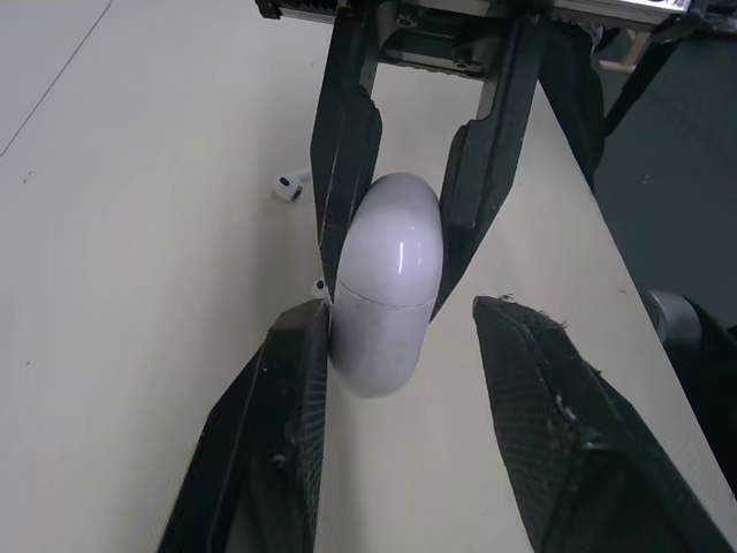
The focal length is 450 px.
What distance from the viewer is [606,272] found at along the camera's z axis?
23.9 centimetres

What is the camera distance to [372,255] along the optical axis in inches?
3.03

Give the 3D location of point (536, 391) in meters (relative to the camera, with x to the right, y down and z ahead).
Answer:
(0.025, 0.017, 0.068)

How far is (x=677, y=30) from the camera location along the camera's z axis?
92 mm

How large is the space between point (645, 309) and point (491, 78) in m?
0.207

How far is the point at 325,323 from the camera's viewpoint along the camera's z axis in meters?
0.081

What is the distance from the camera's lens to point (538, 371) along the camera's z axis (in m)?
0.067

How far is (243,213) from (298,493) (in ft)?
0.678

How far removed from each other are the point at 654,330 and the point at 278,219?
20.9 cm

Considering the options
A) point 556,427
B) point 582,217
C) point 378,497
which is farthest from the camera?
point 582,217

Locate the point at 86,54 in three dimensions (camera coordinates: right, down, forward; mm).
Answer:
(-219, -173, 345)

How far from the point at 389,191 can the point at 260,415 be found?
4.6 cm

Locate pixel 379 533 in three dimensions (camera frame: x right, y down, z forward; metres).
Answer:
(0.003, 0.088, 0.155)

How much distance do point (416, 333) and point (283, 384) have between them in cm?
2.7

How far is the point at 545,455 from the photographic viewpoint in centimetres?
6.5

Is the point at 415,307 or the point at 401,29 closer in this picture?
the point at 415,307

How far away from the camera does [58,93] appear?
313 mm

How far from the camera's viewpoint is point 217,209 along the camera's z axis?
0.249 m

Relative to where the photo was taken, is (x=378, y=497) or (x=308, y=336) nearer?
(x=308, y=336)

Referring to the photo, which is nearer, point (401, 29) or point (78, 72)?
point (401, 29)

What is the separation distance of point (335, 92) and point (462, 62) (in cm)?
3.5

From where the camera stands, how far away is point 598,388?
0.064 meters

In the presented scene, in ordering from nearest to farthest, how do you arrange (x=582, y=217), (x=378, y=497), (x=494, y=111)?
(x=494, y=111) → (x=378, y=497) → (x=582, y=217)
